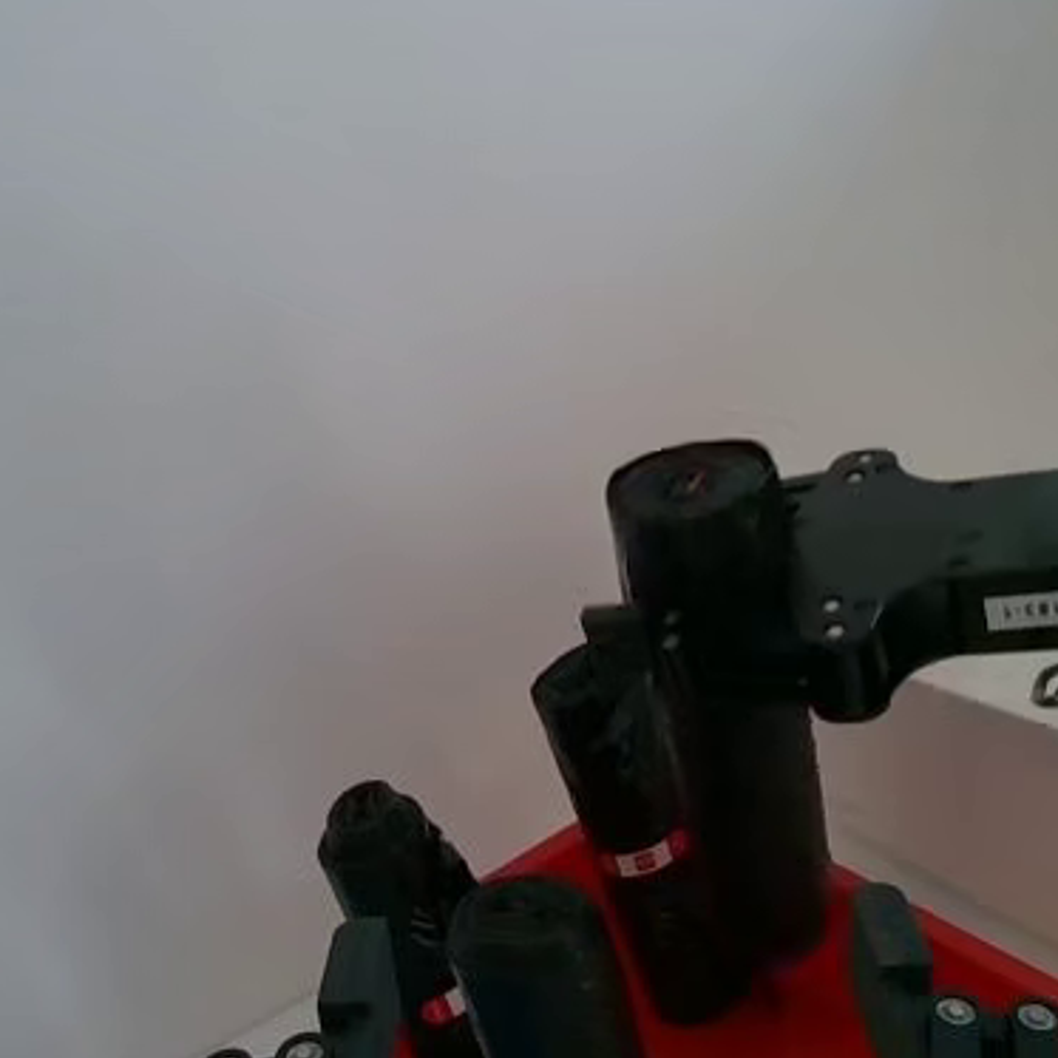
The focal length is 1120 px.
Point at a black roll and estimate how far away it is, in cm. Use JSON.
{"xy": [548, 1039], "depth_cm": 27.7}
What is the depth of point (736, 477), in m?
0.264
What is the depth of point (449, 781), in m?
0.557
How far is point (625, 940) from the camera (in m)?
0.442
